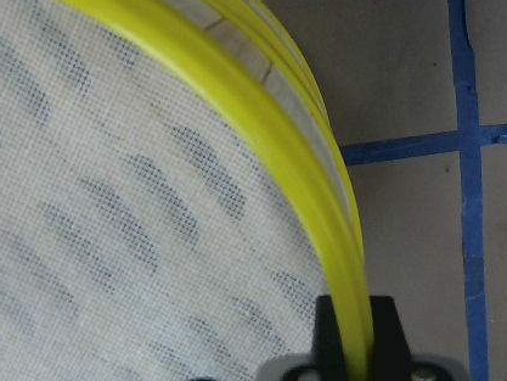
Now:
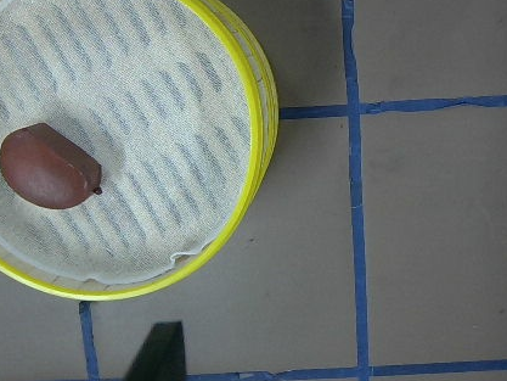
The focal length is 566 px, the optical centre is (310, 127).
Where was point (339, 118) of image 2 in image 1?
[444, 156]
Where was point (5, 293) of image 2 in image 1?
out of view
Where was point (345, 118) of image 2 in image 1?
[455, 155]
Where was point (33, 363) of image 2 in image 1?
out of view
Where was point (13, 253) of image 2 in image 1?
out of view
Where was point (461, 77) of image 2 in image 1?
out of view
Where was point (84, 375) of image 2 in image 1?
out of view
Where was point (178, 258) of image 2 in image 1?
out of view
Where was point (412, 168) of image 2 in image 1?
out of view
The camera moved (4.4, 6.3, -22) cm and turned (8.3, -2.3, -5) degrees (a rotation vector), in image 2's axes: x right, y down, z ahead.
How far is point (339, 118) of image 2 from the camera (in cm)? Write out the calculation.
Same point in image 1: (444, 156)
Lens distortion: small
With the camera's turn undone = (444, 156) rotated by (-8.3, 2.3, 5) degrees = (464, 253)
Disparity in y = 253 - 118 = 135 px
Pixels from centre = 253 - 127 = 126 px
Depth = (focal length × move down - pixels from centre × move ahead) / disparity = (566 × 6.3 - 126 × (-22)) / 135 = (3565.8 - (-2772)) / 135 = 6337.8 / 135 = 46.9 cm
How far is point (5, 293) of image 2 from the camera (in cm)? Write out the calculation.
Same point in image 1: out of view, so can't triangulate
Depth by eye ≈ 49.9 cm
